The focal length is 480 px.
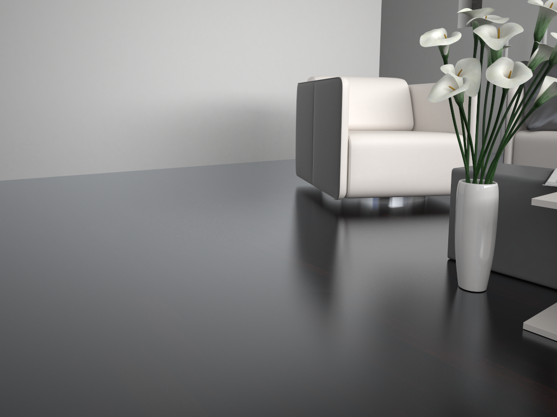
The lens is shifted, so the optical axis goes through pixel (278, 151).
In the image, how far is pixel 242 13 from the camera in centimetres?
408

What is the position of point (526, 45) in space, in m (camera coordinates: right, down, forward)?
(2.73, -1.16, 5.27)

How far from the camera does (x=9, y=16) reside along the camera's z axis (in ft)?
10.1

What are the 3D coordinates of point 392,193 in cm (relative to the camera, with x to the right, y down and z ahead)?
(57, 21, 242)

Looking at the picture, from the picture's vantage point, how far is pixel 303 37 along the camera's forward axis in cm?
450

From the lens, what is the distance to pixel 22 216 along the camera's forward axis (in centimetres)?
216

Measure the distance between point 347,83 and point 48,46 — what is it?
212cm

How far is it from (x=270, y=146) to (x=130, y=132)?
1.30 m

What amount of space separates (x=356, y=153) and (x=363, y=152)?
0.12 feet

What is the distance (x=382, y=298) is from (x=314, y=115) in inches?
61.8

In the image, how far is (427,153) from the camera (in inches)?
95.5

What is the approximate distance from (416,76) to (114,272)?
224 inches

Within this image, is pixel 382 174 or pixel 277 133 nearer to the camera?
pixel 382 174

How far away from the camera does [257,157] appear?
431 centimetres

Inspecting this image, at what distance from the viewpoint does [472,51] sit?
579 cm

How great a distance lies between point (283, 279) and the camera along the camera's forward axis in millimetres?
1430

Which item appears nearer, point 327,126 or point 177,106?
point 327,126

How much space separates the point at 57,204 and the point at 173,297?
4.61 feet

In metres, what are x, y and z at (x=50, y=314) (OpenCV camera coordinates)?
(-0.56, 0.40, 1.18)

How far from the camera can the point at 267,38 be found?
4262 millimetres

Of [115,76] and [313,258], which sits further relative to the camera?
[115,76]

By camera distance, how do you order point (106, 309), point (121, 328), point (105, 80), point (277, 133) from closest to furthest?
point (121, 328)
point (106, 309)
point (105, 80)
point (277, 133)

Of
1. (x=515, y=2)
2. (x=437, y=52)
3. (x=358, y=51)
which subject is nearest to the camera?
(x=358, y=51)
